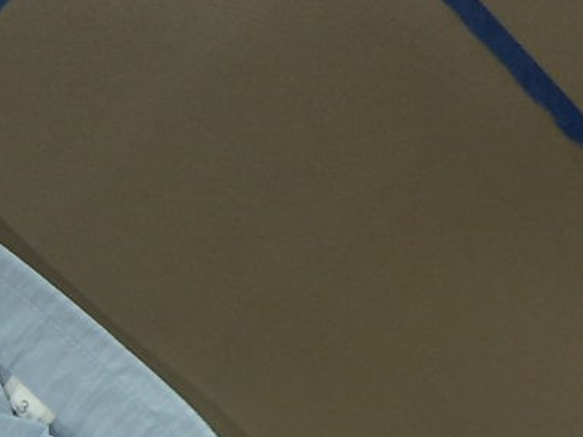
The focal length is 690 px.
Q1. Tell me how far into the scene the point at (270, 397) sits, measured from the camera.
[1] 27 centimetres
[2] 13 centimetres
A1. 1

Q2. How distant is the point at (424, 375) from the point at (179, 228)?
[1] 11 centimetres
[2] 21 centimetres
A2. 1

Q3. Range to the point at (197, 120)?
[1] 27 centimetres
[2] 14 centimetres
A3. 1

